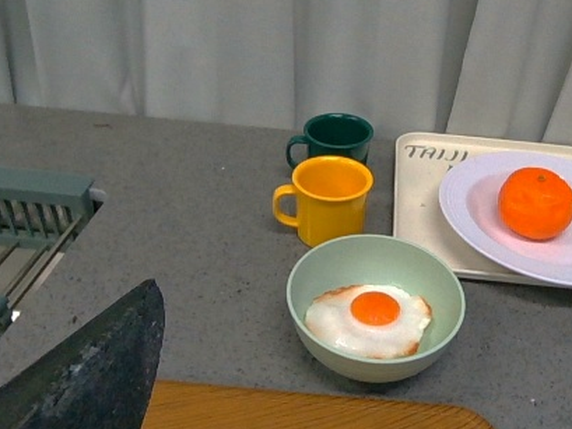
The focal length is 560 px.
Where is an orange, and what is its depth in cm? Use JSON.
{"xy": [534, 201], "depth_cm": 54.4}
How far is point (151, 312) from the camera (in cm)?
9.4
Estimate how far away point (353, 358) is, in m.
0.37
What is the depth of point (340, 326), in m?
0.43
